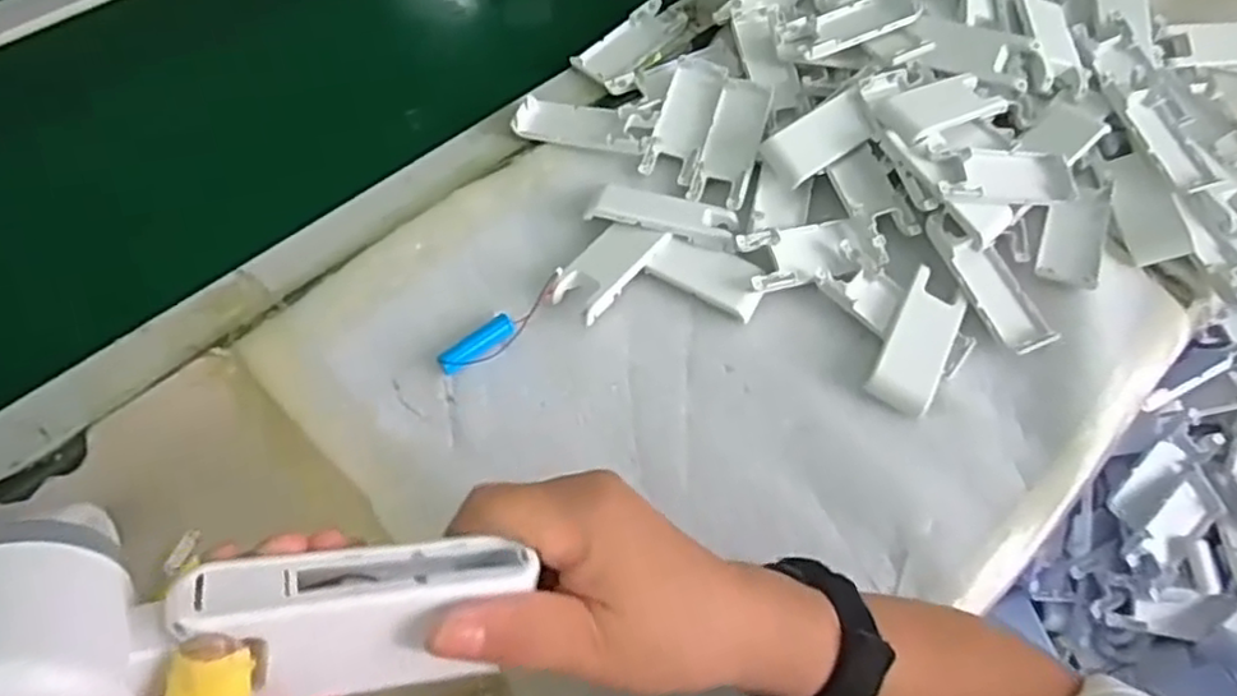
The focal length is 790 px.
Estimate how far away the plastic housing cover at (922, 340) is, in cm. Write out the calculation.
Edge pixels: (928, 268), (870, 396)
True size ≈ 9.1 cm
Size in pixels = sqrt((928 - 870)^2 + (396 - 268)^2) = 141 px
Depth = focal length * true size / size in pixels = 790 * 9.1 / 141 = 51.0 cm
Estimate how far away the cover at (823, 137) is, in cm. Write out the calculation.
Edge pixels: (765, 164), (864, 102)
True size ≈ 8.3 cm
Size in pixels = sqrt((864 - 765)^2 + (164 - 102)^2) = 117 px
Depth = focal length * true size / size in pixels = 790 * 8.3 / 117 = 56.0 cm
